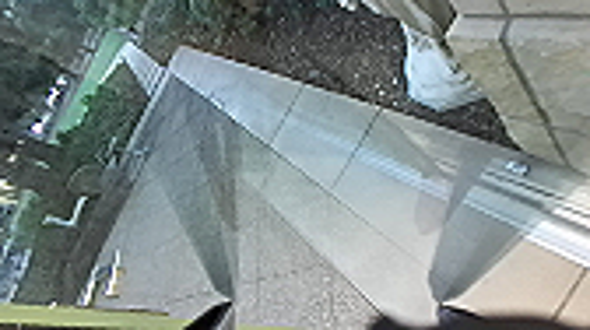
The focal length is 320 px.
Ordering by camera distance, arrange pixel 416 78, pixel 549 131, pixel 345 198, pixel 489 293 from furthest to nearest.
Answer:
pixel 345 198
pixel 416 78
pixel 489 293
pixel 549 131

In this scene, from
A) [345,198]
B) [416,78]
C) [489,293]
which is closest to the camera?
[489,293]

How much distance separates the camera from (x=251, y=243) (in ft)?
5.955

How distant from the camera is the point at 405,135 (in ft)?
4.595

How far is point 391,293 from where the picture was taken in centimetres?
116.1

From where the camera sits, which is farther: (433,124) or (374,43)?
(374,43)

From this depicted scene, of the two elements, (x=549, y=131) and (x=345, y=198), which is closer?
(x=549, y=131)

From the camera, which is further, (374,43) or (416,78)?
(374,43)

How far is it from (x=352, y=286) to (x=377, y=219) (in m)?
0.289

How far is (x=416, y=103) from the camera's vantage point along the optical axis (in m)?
1.419

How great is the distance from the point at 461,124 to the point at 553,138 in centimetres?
48.5

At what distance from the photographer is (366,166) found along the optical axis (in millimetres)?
1482

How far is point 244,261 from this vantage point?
1.805 meters

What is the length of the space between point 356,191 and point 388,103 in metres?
0.456

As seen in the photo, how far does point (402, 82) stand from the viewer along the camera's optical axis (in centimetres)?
150.1

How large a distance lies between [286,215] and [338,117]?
0.608 m

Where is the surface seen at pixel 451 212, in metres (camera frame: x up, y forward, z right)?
(-0.173, 1.149, 0.569)

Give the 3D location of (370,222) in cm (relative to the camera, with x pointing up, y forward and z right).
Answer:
(-24.7, 134.6, 32.3)

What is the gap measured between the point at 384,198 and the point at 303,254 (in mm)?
473

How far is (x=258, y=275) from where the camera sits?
166.8 cm

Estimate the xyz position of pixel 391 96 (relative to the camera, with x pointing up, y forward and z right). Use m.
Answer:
(0.331, 1.533, 0.470)

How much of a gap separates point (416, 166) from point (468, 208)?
273 millimetres

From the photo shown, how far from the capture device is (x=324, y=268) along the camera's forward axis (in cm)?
140.8
